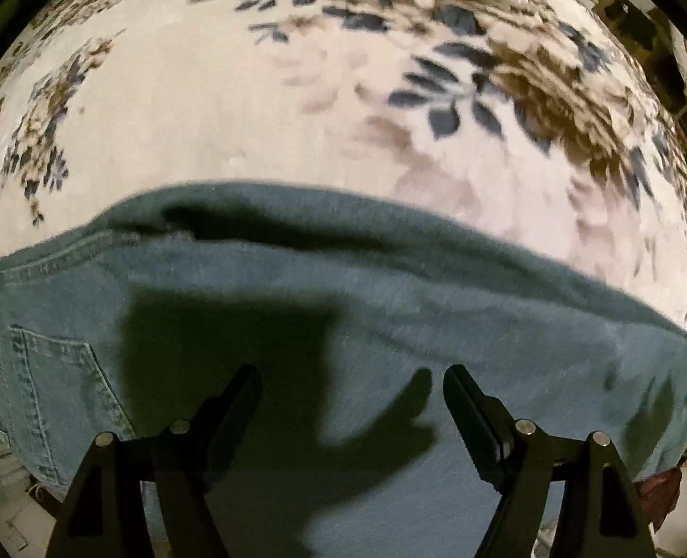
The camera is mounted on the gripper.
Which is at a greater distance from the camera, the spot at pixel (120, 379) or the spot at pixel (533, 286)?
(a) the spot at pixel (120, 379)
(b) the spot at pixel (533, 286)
(b)

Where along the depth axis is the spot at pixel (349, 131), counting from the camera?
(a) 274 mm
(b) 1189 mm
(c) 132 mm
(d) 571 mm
(c)

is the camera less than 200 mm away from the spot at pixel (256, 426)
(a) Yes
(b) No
(a)

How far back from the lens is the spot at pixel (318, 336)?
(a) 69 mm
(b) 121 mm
(b)

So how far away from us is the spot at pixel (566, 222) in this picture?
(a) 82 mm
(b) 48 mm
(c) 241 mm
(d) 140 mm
(d)

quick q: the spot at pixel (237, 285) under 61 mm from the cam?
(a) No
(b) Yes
(a)

